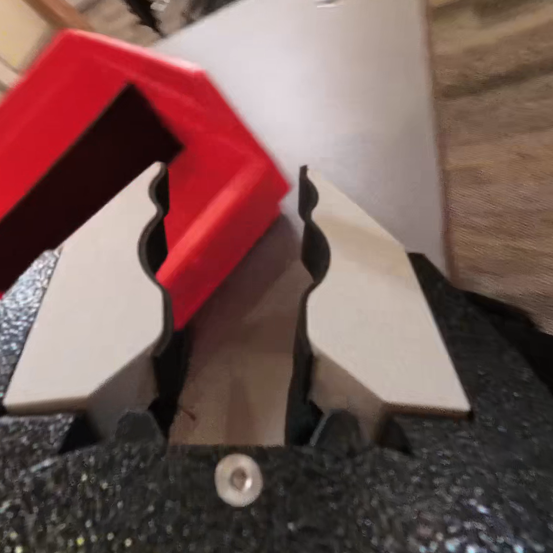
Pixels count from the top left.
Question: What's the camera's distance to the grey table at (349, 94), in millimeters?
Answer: 255 mm.

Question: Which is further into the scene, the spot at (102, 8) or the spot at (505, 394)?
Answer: The spot at (102, 8).

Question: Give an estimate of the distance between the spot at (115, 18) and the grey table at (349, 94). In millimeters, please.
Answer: 3662 mm.

